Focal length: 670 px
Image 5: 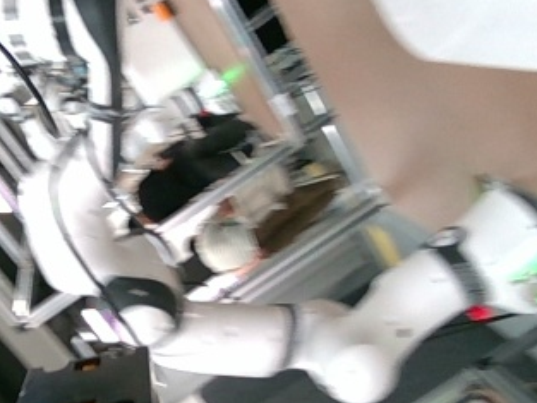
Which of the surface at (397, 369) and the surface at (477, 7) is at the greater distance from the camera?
surface at (397, 369)

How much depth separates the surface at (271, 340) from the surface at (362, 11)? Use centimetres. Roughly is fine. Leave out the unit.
20

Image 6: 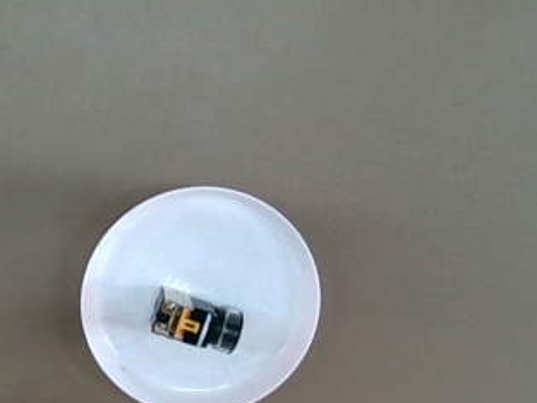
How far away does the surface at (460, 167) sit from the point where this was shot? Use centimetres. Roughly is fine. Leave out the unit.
55

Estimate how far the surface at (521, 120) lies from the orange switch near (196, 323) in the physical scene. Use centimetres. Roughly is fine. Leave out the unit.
29

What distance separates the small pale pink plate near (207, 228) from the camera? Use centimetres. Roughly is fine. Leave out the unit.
51

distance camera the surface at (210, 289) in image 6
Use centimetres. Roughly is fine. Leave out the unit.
52

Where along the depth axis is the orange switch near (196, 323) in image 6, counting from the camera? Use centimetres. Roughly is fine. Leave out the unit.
49

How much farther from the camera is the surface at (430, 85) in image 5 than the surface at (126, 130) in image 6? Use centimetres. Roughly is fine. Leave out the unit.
59

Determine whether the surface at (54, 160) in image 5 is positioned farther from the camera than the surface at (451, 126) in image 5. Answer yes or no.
no

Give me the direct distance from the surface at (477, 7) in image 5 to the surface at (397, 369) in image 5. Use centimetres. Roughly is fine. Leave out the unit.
60

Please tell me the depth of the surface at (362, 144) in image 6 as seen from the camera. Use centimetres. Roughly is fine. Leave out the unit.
53

